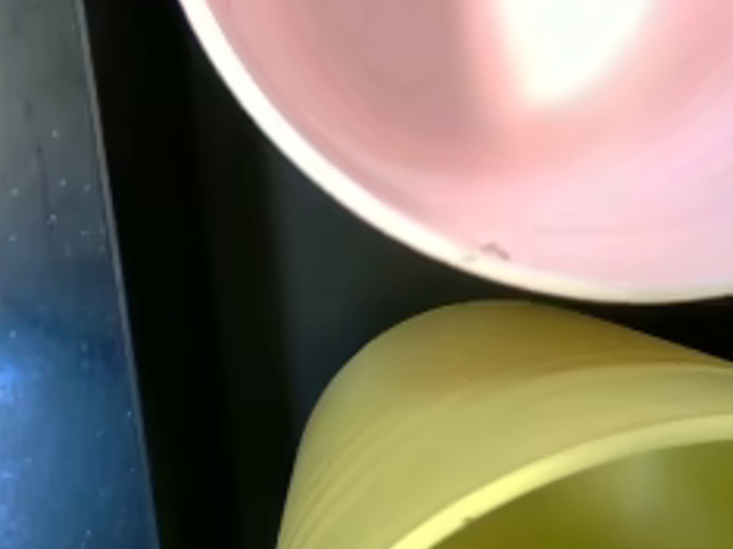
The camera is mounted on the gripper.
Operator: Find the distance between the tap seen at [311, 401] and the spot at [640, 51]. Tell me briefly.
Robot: I don't see the tap anywhere in the frame.
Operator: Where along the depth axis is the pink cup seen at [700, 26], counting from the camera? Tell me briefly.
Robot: The pink cup seen at [700, 26] lies at roughly 151 millimetres from the camera.
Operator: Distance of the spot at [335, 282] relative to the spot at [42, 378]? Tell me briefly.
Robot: Going straight from the spot at [42, 378] to the spot at [335, 282] covers 52 millimetres.
